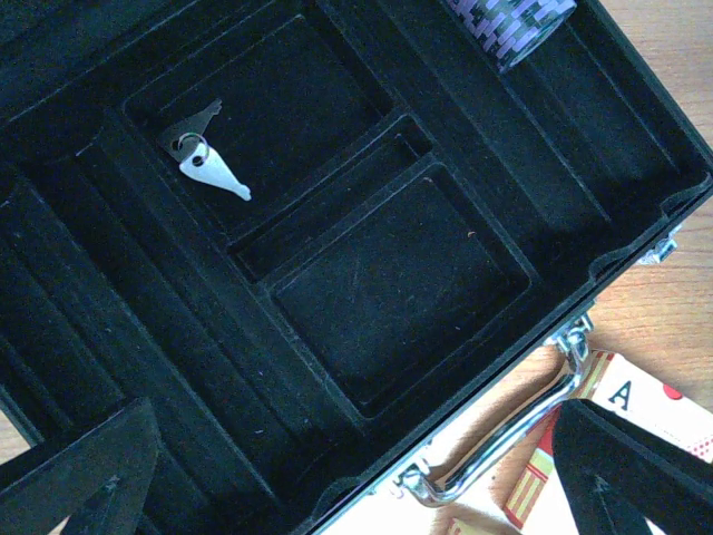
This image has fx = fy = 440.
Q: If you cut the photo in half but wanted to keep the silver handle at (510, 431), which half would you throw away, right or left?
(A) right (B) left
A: B
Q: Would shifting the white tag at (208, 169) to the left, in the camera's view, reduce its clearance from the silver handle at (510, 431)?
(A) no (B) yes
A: A
